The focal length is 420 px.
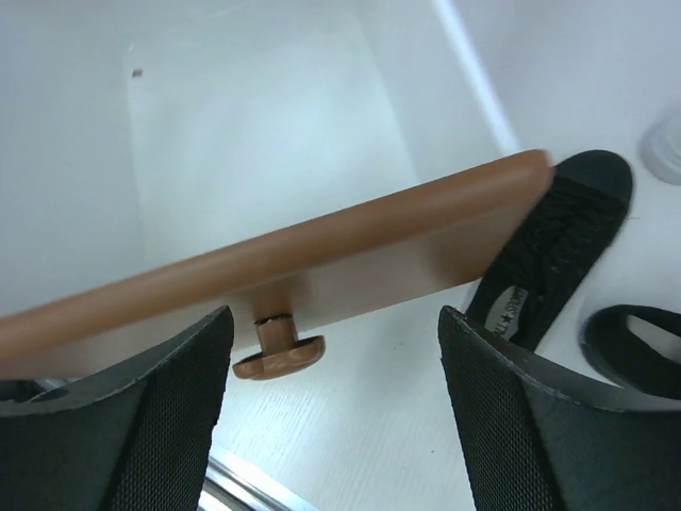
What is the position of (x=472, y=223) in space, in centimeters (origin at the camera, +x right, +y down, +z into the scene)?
(6.0, -1.5, 18.7)

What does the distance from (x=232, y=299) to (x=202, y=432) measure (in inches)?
3.48

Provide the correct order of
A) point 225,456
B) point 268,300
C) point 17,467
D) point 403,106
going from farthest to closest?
point 225,456 → point 403,106 → point 268,300 → point 17,467

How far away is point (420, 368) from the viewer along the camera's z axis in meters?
0.39

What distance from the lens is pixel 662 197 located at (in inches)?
15.86

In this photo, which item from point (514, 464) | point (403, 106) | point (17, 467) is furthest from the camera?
point (403, 106)

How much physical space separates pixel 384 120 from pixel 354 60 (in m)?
0.08

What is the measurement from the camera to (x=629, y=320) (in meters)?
0.34

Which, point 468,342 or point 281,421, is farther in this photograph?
point 281,421

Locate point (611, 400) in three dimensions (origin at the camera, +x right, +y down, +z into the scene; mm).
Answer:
(44, 23, 66)

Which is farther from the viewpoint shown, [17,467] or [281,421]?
[281,421]

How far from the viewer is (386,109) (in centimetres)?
37.6

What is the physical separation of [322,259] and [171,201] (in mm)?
268

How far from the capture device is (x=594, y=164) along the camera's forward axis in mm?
385

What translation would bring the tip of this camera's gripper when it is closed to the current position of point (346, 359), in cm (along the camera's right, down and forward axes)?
(1.0, 8.0, 25.8)

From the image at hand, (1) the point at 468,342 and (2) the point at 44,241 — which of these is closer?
(1) the point at 468,342

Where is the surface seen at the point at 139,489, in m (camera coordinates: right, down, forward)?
(-0.038, 0.045, 0.079)

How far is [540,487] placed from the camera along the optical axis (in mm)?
73

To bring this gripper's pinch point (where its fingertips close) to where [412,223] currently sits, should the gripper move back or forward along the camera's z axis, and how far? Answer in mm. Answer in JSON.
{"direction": "forward", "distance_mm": 27}

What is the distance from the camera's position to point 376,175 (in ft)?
1.19

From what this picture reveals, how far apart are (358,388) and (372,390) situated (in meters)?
0.01

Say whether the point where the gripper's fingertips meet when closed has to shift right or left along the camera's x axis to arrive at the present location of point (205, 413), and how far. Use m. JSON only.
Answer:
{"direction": "left", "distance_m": 0.036}

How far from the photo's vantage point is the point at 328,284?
220 mm

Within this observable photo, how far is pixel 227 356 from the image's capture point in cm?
13.9

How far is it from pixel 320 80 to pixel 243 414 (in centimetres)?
33.5

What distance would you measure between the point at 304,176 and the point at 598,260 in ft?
0.95

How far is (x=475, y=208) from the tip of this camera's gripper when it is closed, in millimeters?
77
